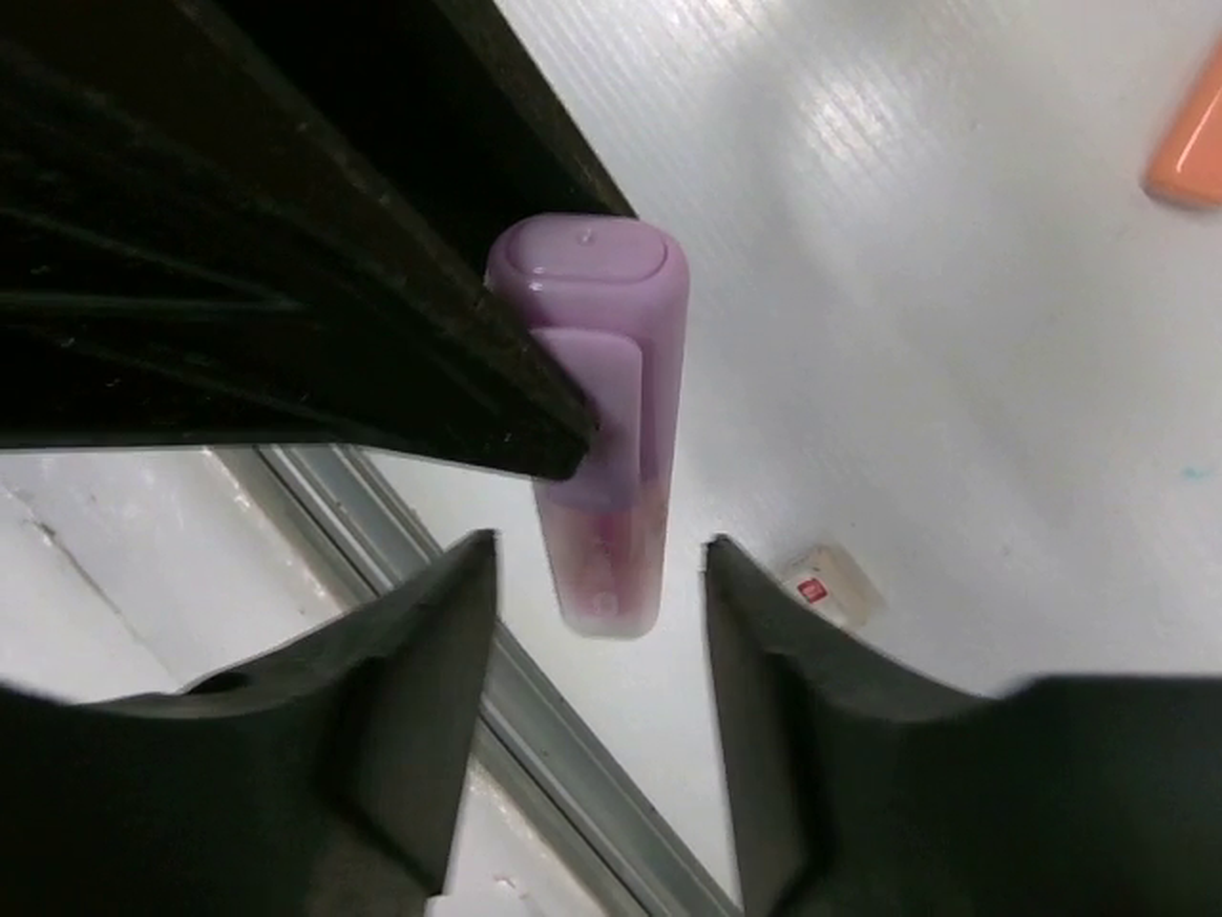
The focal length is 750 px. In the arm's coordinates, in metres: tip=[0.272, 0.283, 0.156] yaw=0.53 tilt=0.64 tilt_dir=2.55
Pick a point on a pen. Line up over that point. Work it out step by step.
Pen: pixel (602, 383)
Where the gripper would land: (598, 549)
Error right in the picture ≈ 0.018 m
Error up in the picture ≈ 0.044 m
Picture right, in the arm's axes = (cos(yaw), sin(yaw)) = (cos(0.53), sin(0.53)) = (0.863, 0.506)
Picture up, in the arm's axes = (-sin(yaw), cos(yaw)) = (-0.506, 0.863)
Move = error right × picture right + error up × picture up = 0.018 × (0.863, 0.506) + 0.044 × (-0.506, 0.863) = (-0.007, 0.047) m
Target = tip + move = (0.272, 0.283) + (-0.007, 0.047) = (0.265, 0.330) m
Distance to move = √((-0.007)² + 0.047²) = 0.048 m
Already lined up (within 0.02 m)? 0.048 ≥ 0.02, so no
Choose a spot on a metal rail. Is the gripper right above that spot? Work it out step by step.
Metal rail: pixel (554, 736)
Where the gripper would land: (598, 549)
Error right in the picture ≈ -0.079 m
Error up in the picture ≈ -0.173 m
Picture right, in the arm's axes = (cos(yaw), sin(yaw)) = (cos(0.53), sin(0.53)) = (0.863, 0.506)
Picture up, in the arm's axes = (-sin(yaw), cos(yaw)) = (-0.506, 0.863)
Move = error right × picture right + error up × picture up = -0.079 × (0.863, 0.506) + (-0.173) × (-0.506, 0.863) = (0.019, -0.189) m
Target = tip + move = (0.272, 0.283) + (0.019, -0.189) = (0.291, 0.094) m
Distance to move = √(0.019² + (-0.189)²) = 0.190 m
Lined up (within 0.02 m)? 0.190 ≥ 0.02, so no
